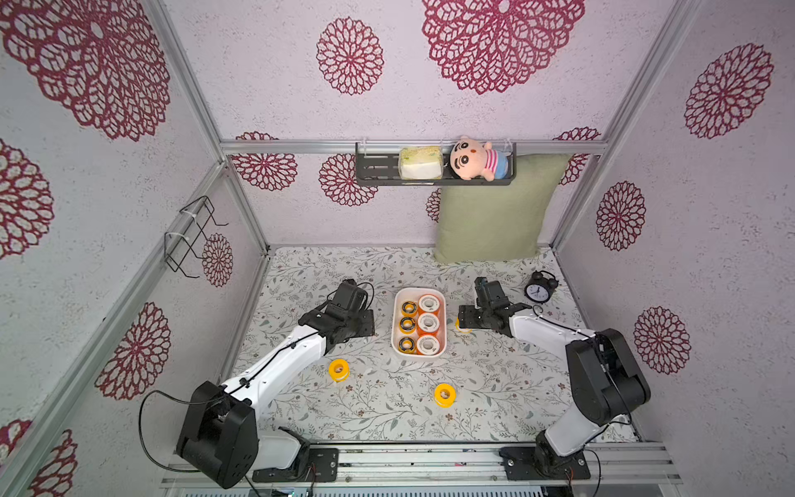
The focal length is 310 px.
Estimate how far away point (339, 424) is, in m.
0.820
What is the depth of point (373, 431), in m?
0.809
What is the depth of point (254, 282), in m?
1.185
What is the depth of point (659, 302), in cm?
79.7
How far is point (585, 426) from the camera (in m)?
0.540
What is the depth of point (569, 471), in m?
0.744
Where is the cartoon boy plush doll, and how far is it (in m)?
(470, 159), 0.857 m
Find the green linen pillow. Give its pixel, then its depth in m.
(475, 222), 1.035 m
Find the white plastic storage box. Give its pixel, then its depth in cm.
(401, 295), 102.1 cm
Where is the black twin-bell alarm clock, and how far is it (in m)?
(542, 284), 1.025 m
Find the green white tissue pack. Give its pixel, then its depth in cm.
(417, 163), 91.9 cm
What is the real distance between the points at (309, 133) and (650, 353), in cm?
115.0
